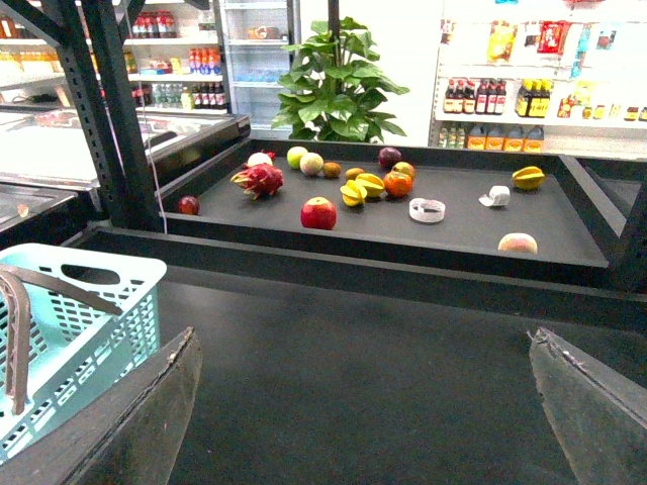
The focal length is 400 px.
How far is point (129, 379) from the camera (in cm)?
7.6
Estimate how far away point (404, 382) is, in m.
0.615
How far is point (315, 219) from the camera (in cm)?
101.9
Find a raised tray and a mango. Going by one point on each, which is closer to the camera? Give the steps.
Raised tray: at (454, 227), depth ≈ 105.5 cm
Mango: at (527, 178), depth ≈ 123.7 cm
Comparison: 105.5 < 123.7
Answer: raised tray
